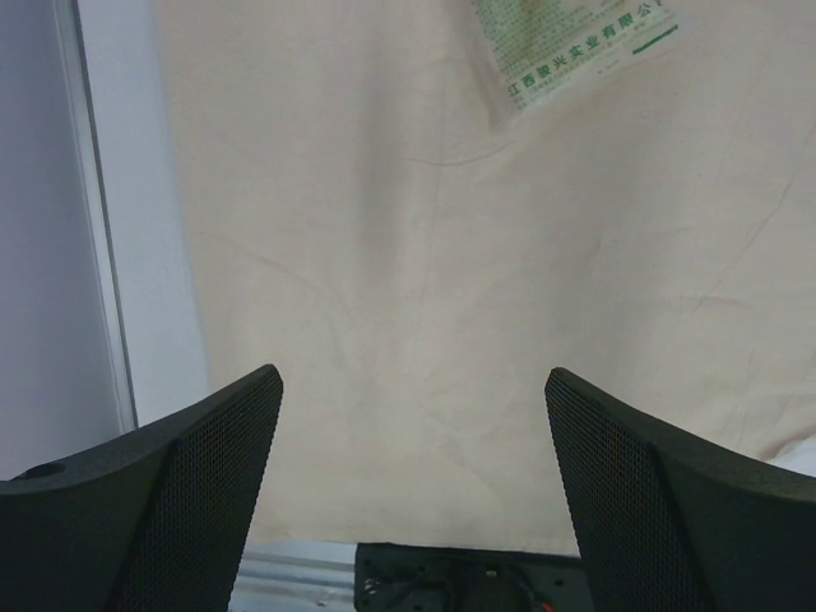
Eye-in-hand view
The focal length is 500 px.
> Relative to the gripper, how far over to the left or right is the beige cloth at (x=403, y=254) (cm)?
left 0.7 centimetres
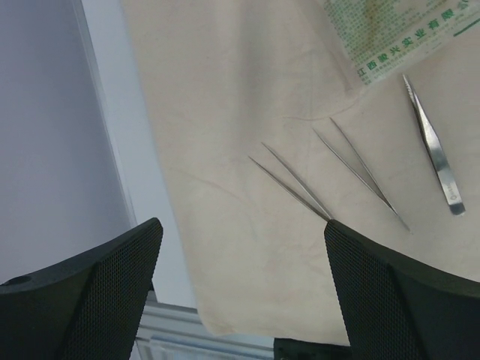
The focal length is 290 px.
> Relative to the gripper, how far over to the left or right is the thin metal instrument at (x=430, y=139)?
Options: right 14.6 centimetres | left 14.6 centimetres
right 14.6 centimetres
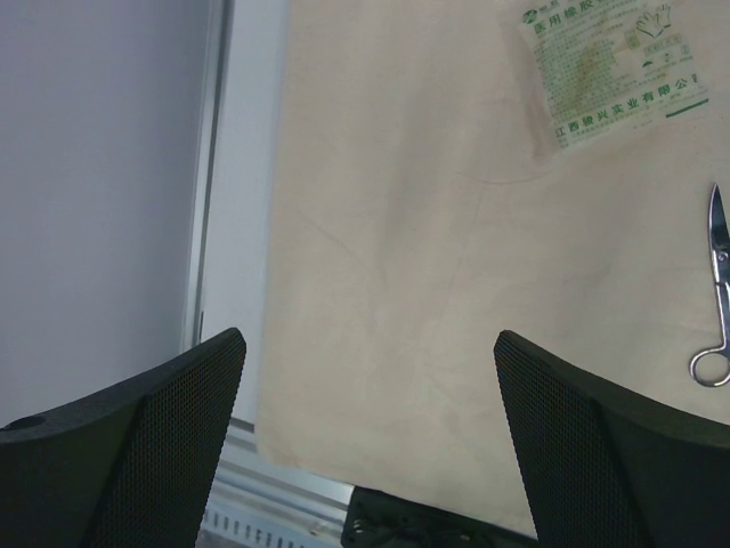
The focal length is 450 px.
> Relative to the gripper, how far over to the left or right is the white printed packet?
Options: right 12.9 centimetres | left 12.9 centimetres
right 12.9 centimetres
